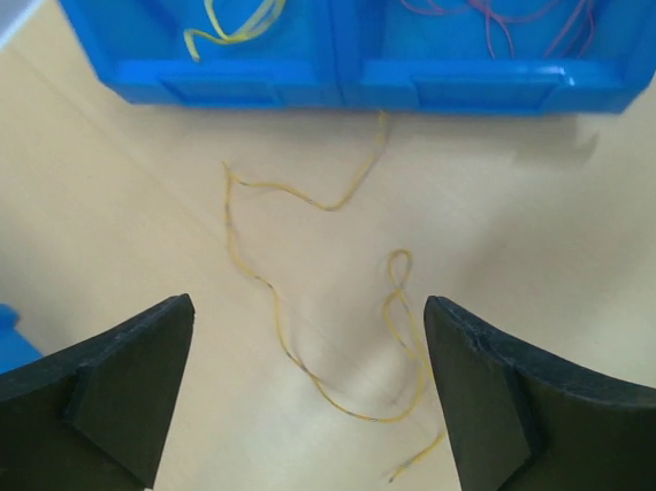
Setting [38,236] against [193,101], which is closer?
[193,101]

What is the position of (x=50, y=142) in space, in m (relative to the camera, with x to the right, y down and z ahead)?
(-0.216, -0.080, 0.347)

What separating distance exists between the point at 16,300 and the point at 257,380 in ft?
0.65

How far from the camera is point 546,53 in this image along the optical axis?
0.28 meters

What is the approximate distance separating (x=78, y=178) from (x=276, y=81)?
0.18 m

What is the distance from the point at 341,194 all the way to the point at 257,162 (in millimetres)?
64

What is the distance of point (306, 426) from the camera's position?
274 mm

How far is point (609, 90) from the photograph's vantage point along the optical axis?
21.9cm

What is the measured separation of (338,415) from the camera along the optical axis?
27.1cm

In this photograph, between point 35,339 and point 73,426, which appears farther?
point 35,339

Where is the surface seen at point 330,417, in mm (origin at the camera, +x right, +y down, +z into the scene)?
(2, 105, 272)

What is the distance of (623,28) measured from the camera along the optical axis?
218 millimetres

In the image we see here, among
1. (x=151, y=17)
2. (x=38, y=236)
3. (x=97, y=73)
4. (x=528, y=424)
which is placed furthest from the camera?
(x=38, y=236)

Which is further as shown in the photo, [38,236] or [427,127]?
[38,236]

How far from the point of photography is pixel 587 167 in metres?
0.27

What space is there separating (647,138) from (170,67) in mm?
284

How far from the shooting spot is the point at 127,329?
110mm

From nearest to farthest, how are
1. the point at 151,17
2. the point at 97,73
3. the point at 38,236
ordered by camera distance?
the point at 97,73 → the point at 151,17 → the point at 38,236

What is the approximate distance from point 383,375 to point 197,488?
0.14m

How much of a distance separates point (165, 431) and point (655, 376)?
9.93 inches

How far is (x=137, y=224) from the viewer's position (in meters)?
0.32

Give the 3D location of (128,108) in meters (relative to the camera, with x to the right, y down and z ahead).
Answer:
(-0.150, -0.103, 0.337)

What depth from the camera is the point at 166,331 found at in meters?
0.13
